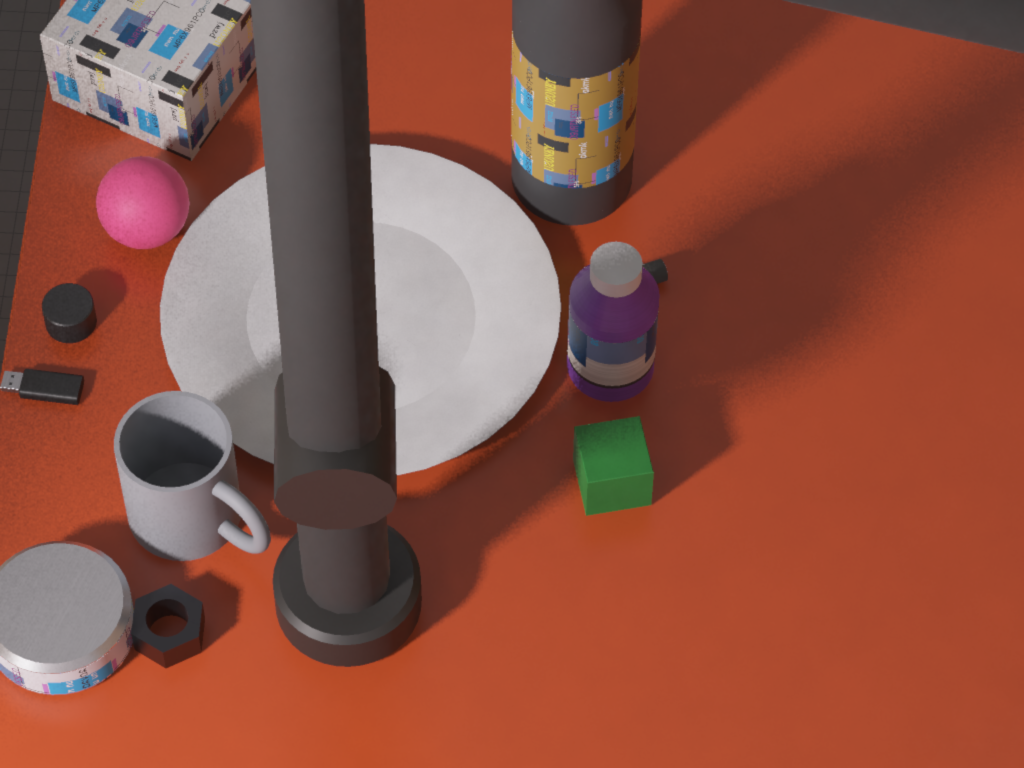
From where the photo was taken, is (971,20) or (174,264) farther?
(174,264)

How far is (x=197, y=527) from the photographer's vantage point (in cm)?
186.2

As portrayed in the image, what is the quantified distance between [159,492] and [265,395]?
139 mm

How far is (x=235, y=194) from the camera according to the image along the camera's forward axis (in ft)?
6.60

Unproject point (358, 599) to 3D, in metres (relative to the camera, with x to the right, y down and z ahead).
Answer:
(-0.086, 0.121, 1.821)

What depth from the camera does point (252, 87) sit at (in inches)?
81.60

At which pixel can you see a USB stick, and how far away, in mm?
[44, 386], 1943 mm

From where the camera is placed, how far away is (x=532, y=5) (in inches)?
73.21

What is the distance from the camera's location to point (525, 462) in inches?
75.85

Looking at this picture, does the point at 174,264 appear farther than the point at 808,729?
Yes

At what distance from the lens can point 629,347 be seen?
1.90 m

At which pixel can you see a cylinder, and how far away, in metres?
(69,313), 1.957 metres

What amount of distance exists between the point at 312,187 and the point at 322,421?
206mm

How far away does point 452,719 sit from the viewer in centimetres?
183.7

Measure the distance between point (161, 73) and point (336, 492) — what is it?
0.41m

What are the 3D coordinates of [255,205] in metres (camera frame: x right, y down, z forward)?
(-0.159, -0.110, 2.009)

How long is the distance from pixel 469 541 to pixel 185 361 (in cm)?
20.7

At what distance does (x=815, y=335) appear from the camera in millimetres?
1975

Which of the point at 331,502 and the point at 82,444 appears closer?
the point at 331,502
